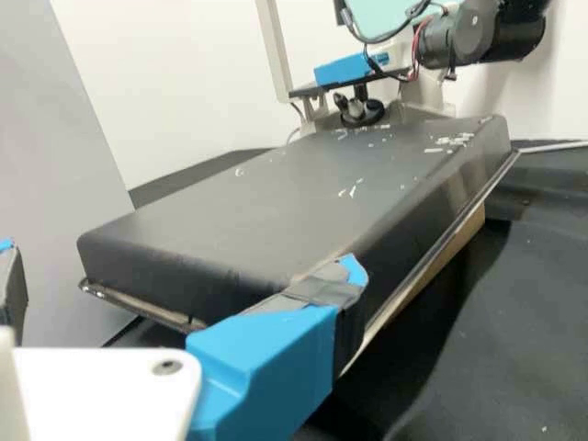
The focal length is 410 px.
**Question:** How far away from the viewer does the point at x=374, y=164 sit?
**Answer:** Depth: 14.1 inches.

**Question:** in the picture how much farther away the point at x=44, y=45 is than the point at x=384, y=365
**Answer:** 2.4 inches, approximately.

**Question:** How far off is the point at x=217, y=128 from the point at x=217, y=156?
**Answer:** About 3.4 inches apart.

